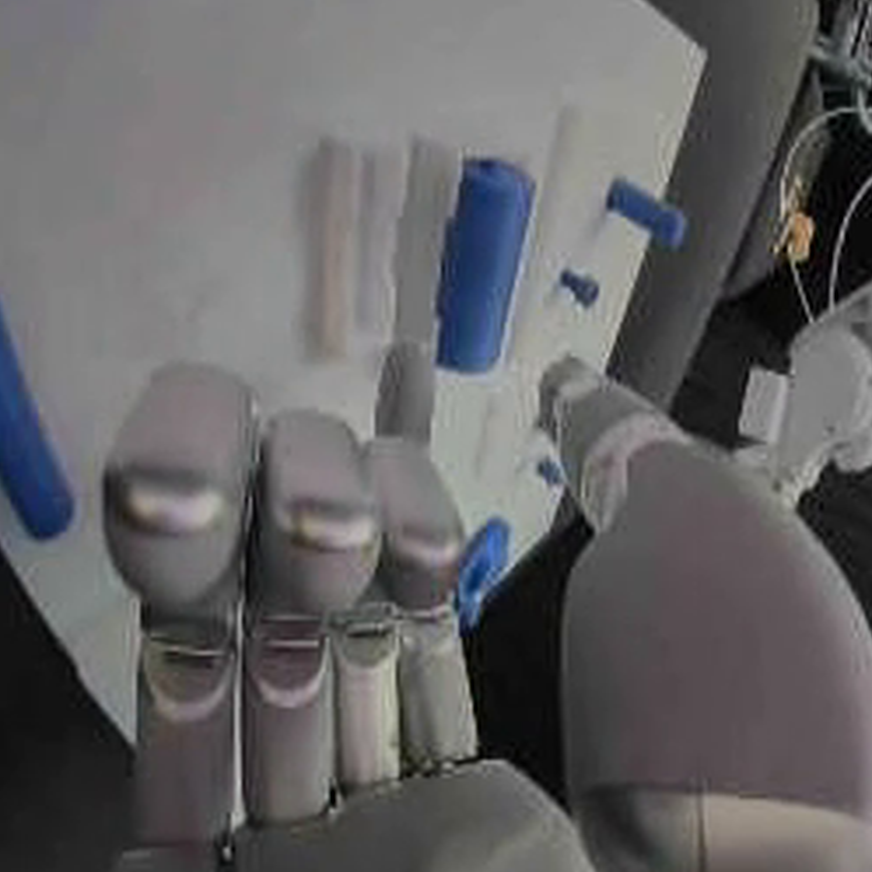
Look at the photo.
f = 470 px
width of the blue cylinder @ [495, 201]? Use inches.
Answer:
1.0 in
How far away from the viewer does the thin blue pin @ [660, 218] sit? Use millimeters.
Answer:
211 mm
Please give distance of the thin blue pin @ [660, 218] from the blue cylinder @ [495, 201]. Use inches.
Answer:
4.9 in
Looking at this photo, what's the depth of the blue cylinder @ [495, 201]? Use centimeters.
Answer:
13.4 cm
